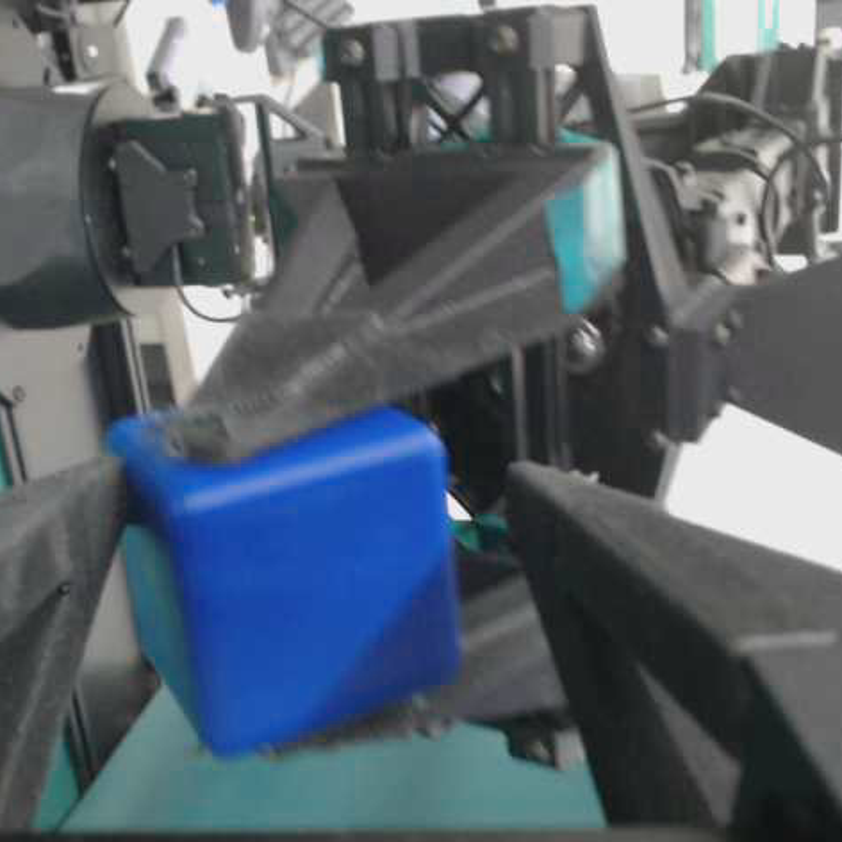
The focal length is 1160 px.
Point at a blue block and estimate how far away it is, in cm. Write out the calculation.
Position in the image: (309, 614)
Endpoints: (158, 592), (448, 531)
Size in pixels = √((448 - 158)² + (592 - 531)²) = 296 px
Physical size ≈ 4.2 cm
Distance from the camera = focal length · physical size / size in pixels = 1160 · 4.2 / 296 = 16.5 cm
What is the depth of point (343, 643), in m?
0.161
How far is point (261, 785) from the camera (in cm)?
69.0
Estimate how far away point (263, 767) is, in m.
0.705
